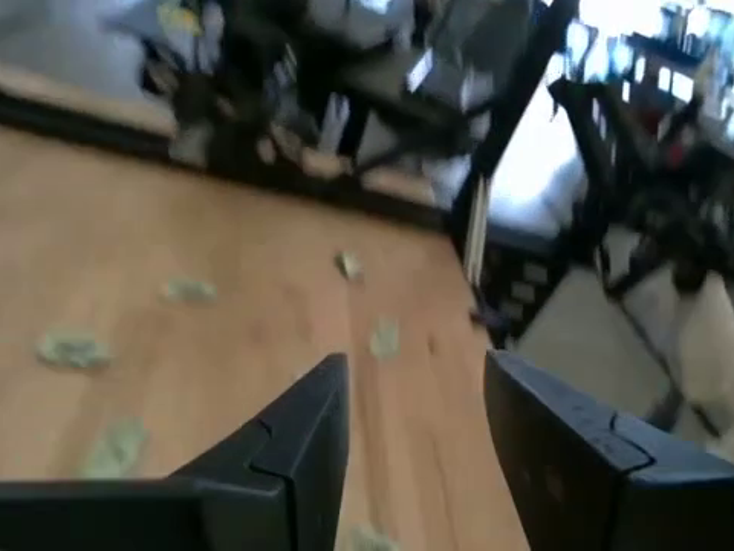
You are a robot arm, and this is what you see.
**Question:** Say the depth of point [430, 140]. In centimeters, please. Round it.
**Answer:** 71 cm

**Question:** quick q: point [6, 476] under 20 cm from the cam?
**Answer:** no

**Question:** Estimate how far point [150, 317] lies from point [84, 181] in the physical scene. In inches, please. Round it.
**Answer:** 9 in

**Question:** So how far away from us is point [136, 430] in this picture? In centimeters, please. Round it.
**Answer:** 37 cm

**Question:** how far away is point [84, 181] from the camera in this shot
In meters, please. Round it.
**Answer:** 0.59 m

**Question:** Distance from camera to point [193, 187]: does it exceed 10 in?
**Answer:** yes

